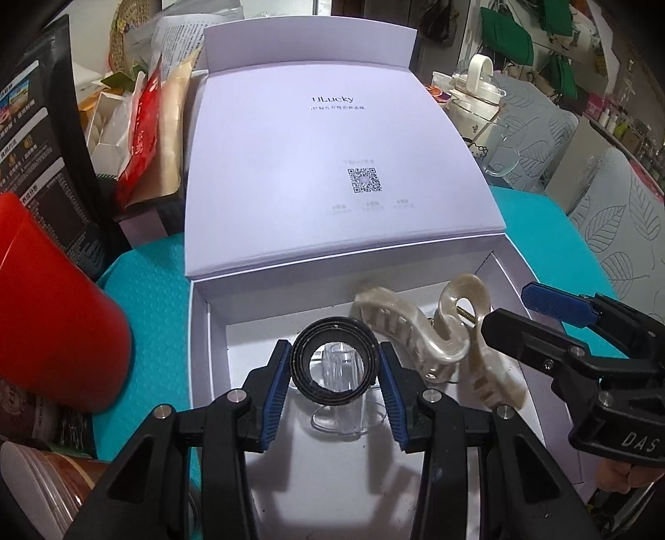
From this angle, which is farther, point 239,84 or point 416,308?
point 239,84

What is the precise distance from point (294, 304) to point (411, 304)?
74 millimetres

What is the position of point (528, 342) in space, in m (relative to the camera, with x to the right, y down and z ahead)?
(0.076, 0.024, 0.075)

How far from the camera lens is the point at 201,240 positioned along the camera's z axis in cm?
12.8

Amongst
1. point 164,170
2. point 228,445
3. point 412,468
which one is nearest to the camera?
point 228,445

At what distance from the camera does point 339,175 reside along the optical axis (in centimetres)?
14.9

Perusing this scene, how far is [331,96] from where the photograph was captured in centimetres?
17.1

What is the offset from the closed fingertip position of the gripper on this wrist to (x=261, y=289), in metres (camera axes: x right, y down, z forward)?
(-0.040, -0.030, 0.013)

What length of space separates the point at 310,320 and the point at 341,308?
23 millimetres

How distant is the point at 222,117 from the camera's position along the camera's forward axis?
0.501ft

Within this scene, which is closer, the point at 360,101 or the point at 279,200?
the point at 279,200

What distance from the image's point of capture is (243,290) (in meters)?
0.140

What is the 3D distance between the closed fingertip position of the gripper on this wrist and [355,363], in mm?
26

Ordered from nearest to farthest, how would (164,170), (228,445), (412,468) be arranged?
(228,445)
(412,468)
(164,170)

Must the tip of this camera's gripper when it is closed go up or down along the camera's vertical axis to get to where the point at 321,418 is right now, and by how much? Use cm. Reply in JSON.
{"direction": "down", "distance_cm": 4.8}

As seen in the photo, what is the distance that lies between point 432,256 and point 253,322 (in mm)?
129

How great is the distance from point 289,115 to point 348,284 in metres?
0.133

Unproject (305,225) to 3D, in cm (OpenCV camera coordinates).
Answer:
(-1.4, -3.1, 13.7)

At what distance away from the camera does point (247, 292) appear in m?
0.143

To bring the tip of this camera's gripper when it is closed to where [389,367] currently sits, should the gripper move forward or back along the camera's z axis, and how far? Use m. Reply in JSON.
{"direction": "back", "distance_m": 0.033}

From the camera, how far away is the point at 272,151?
5.83 inches

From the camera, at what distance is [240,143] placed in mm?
147

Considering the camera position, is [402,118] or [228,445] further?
[402,118]

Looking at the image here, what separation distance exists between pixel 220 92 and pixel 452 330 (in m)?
0.256

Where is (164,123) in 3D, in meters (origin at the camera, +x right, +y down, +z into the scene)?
(-0.137, -0.130, 0.146)

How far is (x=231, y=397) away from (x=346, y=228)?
0.339 ft

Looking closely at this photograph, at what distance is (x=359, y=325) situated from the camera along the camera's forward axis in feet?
0.382
